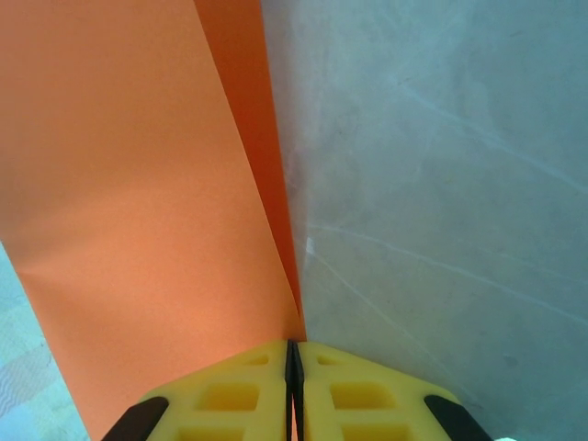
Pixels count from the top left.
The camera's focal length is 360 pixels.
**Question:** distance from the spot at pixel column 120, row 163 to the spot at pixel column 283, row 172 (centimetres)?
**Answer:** 4.2

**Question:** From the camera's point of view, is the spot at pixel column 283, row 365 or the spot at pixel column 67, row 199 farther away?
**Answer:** spot at pixel column 67, row 199

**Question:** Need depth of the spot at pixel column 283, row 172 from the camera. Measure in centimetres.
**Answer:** 7.4

